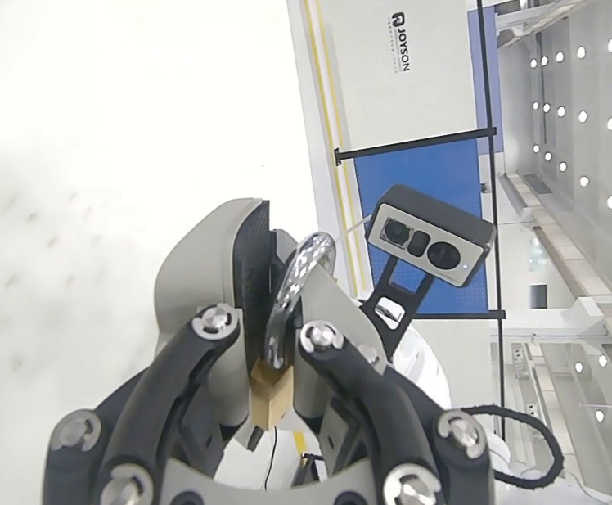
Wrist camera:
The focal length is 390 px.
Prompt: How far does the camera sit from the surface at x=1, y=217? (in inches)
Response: Around 7.1 in.

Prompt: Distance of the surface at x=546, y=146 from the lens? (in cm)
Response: 858.1 cm, roughly.

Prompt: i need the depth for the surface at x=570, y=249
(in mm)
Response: Estimated at 7782 mm.

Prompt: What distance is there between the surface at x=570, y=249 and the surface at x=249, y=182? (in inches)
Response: It's about 354.0 in.

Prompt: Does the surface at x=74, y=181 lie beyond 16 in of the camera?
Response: no

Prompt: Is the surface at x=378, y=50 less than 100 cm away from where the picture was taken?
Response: no

